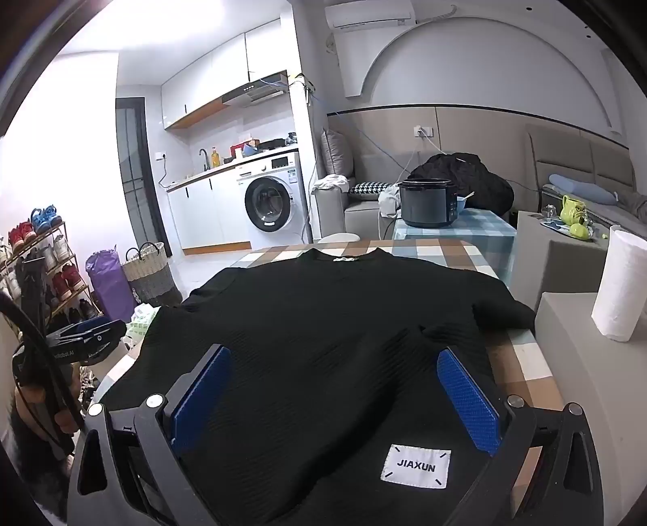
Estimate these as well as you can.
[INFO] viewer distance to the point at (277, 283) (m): 0.53
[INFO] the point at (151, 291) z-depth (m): 1.43
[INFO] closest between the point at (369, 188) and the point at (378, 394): point at (378, 394)
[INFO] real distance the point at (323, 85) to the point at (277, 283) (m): 2.50
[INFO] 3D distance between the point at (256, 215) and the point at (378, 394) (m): 2.40
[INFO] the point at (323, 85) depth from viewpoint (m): 2.00
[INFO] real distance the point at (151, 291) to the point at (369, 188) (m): 1.90
